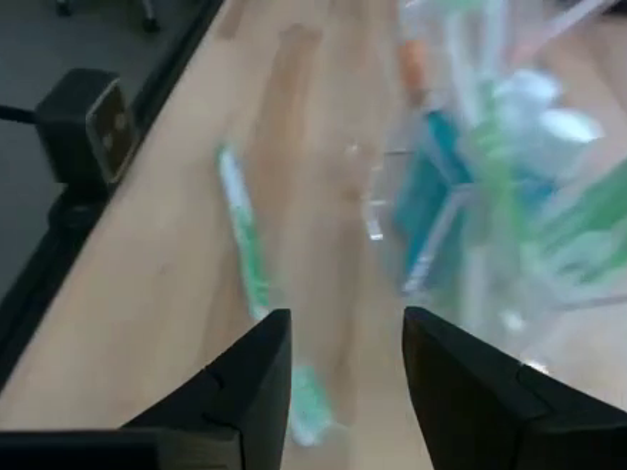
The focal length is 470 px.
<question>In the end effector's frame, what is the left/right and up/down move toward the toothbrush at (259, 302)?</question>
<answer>left by 3.5 centimeters, then down by 4.3 centimeters</answer>
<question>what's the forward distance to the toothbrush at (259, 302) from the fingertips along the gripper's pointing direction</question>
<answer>10.3 centimeters</answer>
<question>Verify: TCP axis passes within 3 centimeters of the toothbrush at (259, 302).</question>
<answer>no</answer>
